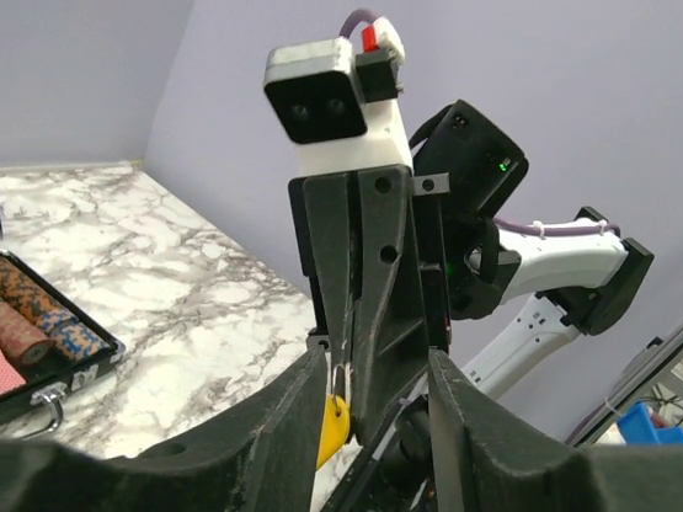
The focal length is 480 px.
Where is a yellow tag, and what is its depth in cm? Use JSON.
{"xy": [335, 433], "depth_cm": 17.7}
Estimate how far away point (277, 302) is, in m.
0.877
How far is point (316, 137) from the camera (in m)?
0.240
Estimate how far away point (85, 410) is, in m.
0.522
